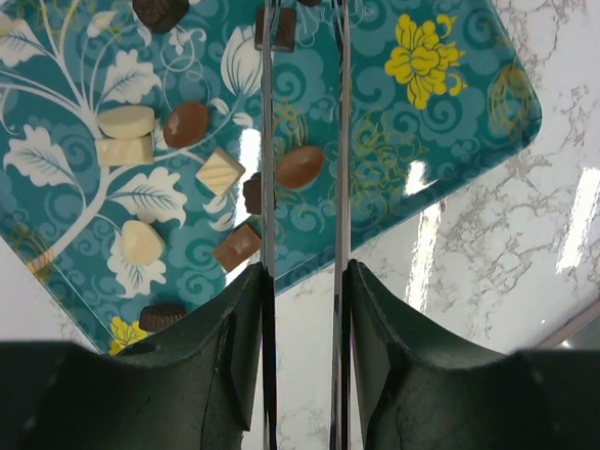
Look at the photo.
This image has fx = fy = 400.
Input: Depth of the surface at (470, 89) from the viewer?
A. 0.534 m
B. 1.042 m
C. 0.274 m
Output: C. 0.274 m
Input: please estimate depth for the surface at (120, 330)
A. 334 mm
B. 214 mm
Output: A. 334 mm
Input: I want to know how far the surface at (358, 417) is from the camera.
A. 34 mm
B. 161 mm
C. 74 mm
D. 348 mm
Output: D. 348 mm
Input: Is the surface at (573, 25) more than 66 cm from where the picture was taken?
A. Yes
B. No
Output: B. No
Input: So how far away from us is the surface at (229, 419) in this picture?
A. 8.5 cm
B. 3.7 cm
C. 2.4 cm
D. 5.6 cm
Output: A. 8.5 cm
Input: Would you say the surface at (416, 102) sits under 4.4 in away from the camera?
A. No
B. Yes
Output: A. No
